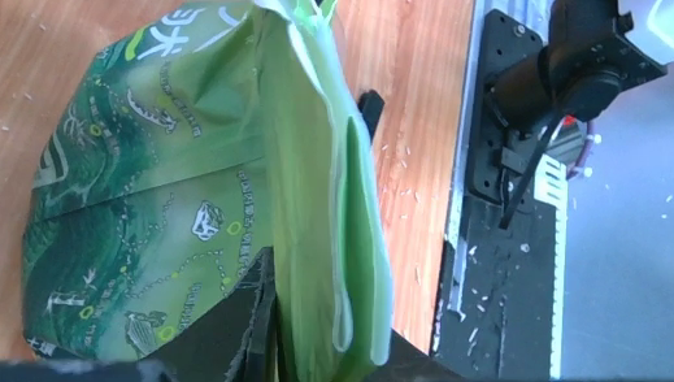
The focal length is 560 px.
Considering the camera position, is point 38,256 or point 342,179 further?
point 38,256

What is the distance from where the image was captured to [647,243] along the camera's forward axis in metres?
0.585

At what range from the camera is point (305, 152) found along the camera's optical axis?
0.093 m

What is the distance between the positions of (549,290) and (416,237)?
0.460 ft

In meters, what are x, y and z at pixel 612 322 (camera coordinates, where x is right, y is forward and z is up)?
(0.249, 0.527, -0.120)

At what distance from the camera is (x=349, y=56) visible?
0.462 meters

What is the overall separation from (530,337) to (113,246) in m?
0.375

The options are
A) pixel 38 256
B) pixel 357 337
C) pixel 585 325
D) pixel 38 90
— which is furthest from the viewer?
pixel 585 325

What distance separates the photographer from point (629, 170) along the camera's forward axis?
604 millimetres

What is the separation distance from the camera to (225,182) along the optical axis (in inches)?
7.26

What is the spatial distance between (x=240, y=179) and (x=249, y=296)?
0.267 ft

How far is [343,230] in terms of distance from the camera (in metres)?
0.084

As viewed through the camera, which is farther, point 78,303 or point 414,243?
point 414,243

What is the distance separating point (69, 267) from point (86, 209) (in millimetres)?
24

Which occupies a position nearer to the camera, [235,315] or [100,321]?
[235,315]

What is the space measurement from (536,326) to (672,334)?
183mm

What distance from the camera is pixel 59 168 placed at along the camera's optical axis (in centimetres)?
23.6

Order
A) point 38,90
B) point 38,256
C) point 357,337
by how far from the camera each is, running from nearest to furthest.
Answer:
point 357,337, point 38,256, point 38,90

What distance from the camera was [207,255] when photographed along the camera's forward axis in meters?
0.180

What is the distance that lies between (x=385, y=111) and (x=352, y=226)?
39.1 cm

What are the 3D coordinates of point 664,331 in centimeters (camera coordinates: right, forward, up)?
(31.4, 56.1, -13.6)

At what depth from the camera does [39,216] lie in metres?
0.241

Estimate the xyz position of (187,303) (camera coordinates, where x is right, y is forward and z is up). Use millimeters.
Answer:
(-48, 177, -36)
